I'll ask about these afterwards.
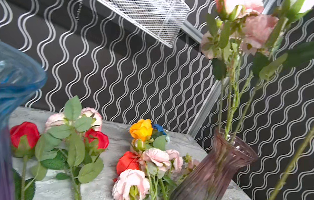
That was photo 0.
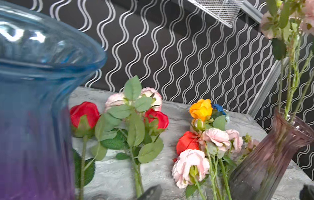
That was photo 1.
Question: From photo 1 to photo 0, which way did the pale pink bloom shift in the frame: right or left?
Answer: left

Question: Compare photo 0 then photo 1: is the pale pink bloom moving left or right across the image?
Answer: right

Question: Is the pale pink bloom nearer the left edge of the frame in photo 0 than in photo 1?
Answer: yes

